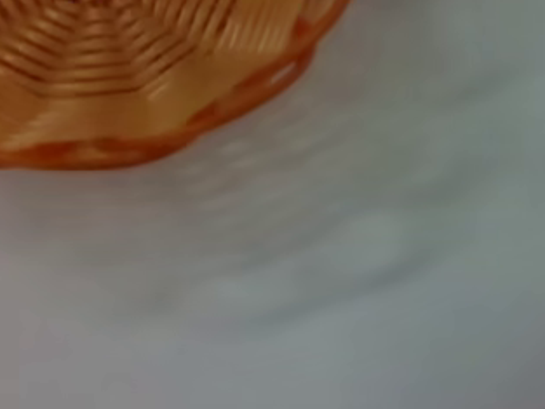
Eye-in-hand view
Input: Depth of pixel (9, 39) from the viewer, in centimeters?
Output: approximately 21.6 cm
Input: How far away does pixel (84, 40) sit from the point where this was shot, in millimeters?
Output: approximately 217 mm
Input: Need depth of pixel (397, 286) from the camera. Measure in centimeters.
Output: approximately 21.2 cm
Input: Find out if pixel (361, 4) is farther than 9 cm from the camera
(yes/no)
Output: yes
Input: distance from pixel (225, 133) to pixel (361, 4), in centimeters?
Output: approximately 4.2 cm
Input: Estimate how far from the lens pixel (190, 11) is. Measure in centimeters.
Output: approximately 21.8 cm
